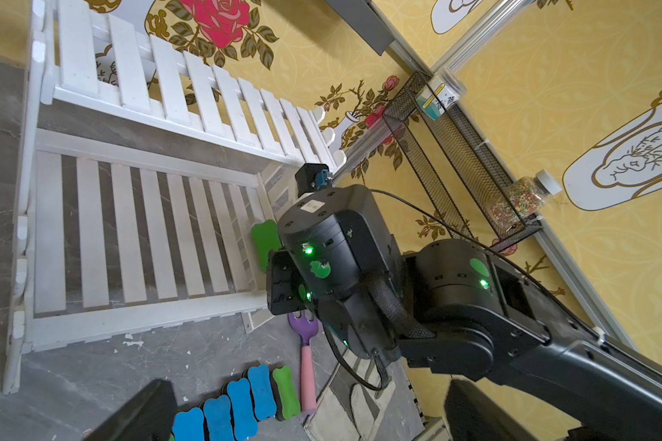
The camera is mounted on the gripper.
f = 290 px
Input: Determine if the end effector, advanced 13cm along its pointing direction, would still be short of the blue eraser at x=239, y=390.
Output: Yes
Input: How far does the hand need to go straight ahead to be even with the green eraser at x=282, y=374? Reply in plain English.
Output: The forward offset of the green eraser at x=282, y=374 from the gripper's fingertips along the gripper's pointing direction is 26.5cm.
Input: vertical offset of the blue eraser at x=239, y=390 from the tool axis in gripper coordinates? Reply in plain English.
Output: The TCP, moving up or down in the gripper's own frame to center on the blue eraser at x=239, y=390, needs to go 29.4cm down.
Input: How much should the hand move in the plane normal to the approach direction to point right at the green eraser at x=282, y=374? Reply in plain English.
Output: The alignment correction needed for the green eraser at x=282, y=374 in the gripper's frame is 3.8cm to the left and 32.4cm down.
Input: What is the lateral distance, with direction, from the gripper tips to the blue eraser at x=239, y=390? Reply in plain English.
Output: Compared with the fingertips, the blue eraser at x=239, y=390 sits off to the side by 9.7cm to the left.
